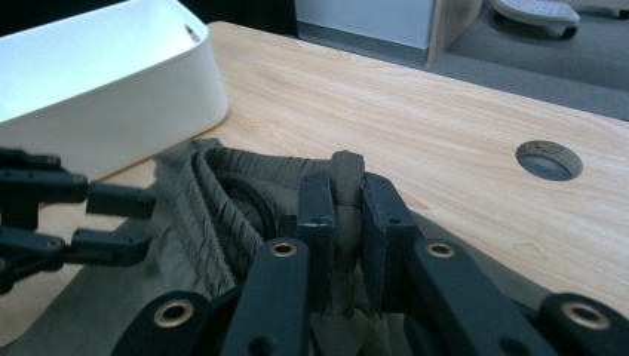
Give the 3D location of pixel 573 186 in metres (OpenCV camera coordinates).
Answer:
(0.208, 0.007, 0.256)

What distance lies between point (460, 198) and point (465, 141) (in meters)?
0.07

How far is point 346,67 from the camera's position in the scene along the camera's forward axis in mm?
417

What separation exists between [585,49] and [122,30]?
1.81m

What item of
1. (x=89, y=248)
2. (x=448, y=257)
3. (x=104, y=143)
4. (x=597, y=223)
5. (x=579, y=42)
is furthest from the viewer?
(x=579, y=42)

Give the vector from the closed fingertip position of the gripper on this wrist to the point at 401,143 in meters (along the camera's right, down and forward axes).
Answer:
(0.076, -0.040, 0.199)

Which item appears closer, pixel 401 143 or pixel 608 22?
pixel 401 143

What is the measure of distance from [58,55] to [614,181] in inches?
23.59

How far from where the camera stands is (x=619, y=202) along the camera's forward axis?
24.2 centimetres

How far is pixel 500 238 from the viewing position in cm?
23.4

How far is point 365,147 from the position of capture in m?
0.31

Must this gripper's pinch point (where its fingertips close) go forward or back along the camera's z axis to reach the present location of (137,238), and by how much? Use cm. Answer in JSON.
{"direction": "forward", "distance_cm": 7.9}

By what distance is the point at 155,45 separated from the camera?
0.43m

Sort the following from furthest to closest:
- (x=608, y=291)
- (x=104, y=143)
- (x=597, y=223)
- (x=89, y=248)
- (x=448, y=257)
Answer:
(x=104, y=143) → (x=597, y=223) → (x=608, y=291) → (x=89, y=248) → (x=448, y=257)

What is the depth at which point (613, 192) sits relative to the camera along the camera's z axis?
9.79 inches

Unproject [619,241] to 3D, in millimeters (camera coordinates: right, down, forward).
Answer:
(212, 44, 222)

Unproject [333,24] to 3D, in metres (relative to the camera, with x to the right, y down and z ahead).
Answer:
(0.100, -0.794, 1.666)

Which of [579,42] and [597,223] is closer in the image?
[597,223]

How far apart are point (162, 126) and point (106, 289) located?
15.9 cm

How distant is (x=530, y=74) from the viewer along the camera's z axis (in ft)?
4.42

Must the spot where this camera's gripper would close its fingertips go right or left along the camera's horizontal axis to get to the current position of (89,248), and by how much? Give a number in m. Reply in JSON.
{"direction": "left", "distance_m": 0.132}

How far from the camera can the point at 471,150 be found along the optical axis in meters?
0.29

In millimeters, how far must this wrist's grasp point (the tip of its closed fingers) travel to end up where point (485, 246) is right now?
170

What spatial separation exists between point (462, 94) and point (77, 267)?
40.2cm

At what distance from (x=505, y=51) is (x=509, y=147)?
1512 mm

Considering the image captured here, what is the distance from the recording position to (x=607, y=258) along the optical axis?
8.45 inches

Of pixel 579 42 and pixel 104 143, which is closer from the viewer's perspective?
pixel 104 143
